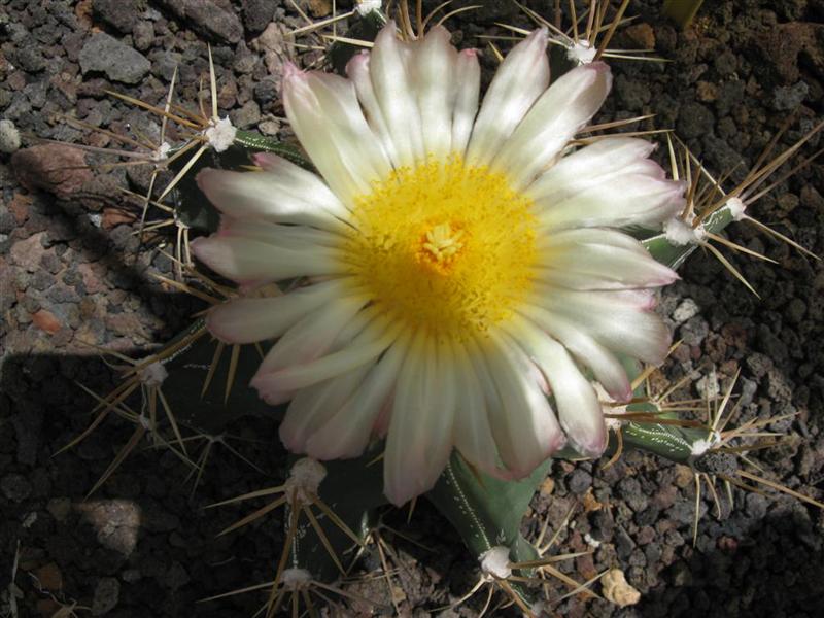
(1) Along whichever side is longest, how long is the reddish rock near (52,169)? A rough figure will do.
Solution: 2 cm
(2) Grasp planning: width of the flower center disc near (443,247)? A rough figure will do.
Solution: 3 cm
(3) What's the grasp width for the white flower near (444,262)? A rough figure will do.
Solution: 8 cm
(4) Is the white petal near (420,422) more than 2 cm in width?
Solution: No
